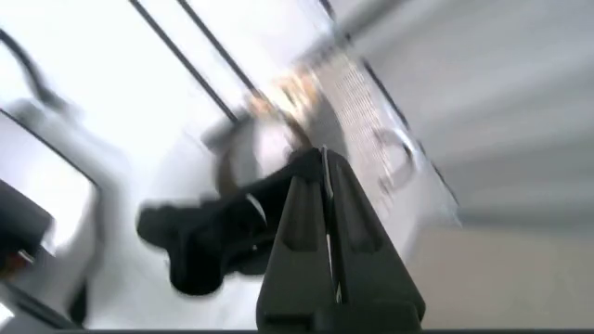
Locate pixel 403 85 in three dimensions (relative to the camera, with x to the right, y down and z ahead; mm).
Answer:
(532, -400, 1459)

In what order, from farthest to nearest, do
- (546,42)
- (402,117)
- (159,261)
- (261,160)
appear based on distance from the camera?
(402,117)
(546,42)
(159,261)
(261,160)

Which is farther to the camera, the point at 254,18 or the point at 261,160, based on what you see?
the point at 254,18

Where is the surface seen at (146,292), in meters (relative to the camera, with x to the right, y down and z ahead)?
(-0.419, 0.354, 0.845)

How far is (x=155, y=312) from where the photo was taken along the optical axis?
84.9cm

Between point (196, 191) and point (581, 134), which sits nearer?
point (196, 191)

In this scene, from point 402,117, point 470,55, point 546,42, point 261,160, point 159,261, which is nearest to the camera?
point 261,160

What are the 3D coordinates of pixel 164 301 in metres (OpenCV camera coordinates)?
(-0.375, 0.387, 0.866)

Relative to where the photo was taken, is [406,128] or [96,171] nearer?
[96,171]

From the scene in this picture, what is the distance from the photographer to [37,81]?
0.786 m

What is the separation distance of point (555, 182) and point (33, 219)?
5.832 ft

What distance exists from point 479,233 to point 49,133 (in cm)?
159.5

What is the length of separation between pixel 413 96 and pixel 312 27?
23.30 inches

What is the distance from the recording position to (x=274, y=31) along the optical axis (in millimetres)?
1233

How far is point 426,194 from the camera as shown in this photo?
1602 mm

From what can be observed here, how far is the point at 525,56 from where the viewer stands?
1071 mm

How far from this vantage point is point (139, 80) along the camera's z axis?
92.4 centimetres

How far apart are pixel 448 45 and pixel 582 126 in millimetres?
563

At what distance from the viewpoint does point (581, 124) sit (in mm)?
1081

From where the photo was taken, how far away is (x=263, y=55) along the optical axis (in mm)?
1187

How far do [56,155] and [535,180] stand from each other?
173.2 cm

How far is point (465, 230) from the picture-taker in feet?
4.474

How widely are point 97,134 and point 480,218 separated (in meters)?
1.801
